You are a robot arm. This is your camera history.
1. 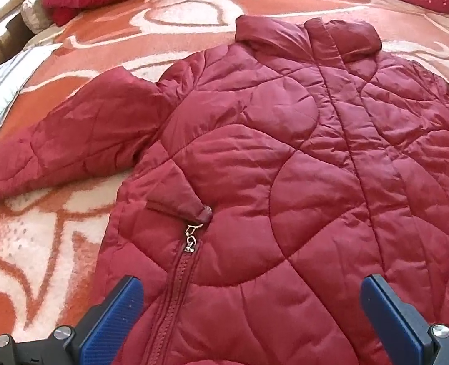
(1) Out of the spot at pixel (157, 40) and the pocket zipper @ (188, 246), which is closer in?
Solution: The pocket zipper @ (188, 246), I think.
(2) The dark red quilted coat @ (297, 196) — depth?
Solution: 0.207 metres from the camera.
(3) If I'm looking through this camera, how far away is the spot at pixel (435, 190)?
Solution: About 0.194 metres from the camera.
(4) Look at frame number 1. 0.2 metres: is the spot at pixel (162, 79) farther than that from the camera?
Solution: Yep
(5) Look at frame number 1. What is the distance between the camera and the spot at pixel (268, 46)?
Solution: That's 0.339 metres.
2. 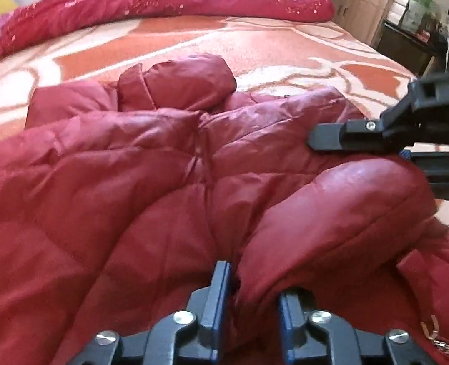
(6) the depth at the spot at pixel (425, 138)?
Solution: 0.094 metres or so.
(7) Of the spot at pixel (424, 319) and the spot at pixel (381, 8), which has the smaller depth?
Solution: The spot at pixel (424, 319) is closer to the camera.
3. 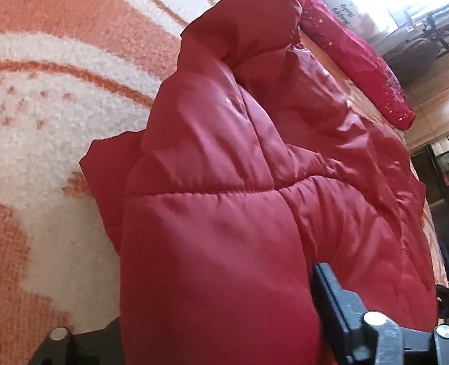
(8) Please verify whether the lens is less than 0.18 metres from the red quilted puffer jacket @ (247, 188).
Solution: Yep
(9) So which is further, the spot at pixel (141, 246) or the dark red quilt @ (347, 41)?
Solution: the dark red quilt @ (347, 41)
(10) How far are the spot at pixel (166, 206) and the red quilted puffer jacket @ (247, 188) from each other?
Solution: Roughly 0.033 metres.
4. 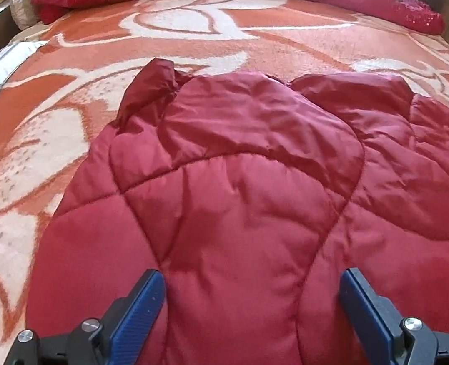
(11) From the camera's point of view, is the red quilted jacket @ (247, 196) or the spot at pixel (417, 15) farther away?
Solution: My answer is the spot at pixel (417, 15).
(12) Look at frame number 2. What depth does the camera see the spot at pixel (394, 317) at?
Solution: About 0.123 metres.
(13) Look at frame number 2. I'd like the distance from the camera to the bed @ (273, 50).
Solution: Estimated at 0.501 metres.
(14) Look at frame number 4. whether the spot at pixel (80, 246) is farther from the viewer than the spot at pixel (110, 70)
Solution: Nope
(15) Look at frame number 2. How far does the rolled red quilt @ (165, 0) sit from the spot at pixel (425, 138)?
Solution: Around 0.817 metres.
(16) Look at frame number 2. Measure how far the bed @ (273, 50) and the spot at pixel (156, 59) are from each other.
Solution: It's about 0.251 metres.
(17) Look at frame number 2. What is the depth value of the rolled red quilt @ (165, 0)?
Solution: About 0.633 metres.
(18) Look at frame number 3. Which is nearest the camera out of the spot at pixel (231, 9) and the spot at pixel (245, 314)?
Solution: The spot at pixel (245, 314), by the look of it.
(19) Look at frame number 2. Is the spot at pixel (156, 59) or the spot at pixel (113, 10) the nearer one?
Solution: The spot at pixel (156, 59) is nearer the lens.
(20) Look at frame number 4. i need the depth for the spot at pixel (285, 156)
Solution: The depth is 0.159 metres.
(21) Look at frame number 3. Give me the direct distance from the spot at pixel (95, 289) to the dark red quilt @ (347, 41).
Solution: That's roughly 0.926 metres.
